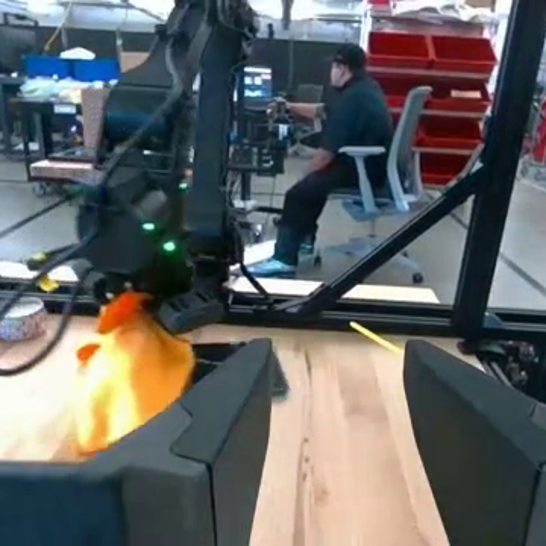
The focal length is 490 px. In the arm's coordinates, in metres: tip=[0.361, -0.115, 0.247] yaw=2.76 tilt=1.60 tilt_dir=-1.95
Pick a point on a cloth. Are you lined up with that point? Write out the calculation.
Cloth: pixel (135, 361)
Where the gripper would land, going straight down: below the image
Offset right in the image ~ -0.146 m
Offset up in the image ~ 0.312 m
Image right, in the arm's axes = (cos(yaw), sin(yaw)) = (cos(2.76), sin(2.76)) = (-0.928, 0.372)
Image up, in the arm's axes = (-sin(yaw), cos(yaw)) = (-0.372, -0.928)
Move = offset right * image right + offset up * image up = -0.146 * (-0.928, 0.372) + 0.312 * (-0.372, -0.928) = (0.019, -0.344) m
Target = tip + move = (0.361, -0.115) + (0.019, -0.344) = (0.380, -0.459) m
Length of the move = sqrt(0.019**2 + (-0.344)**2) = 0.345 m
Lined up (within 0.02 m)? 0.345 >= 0.02, so no
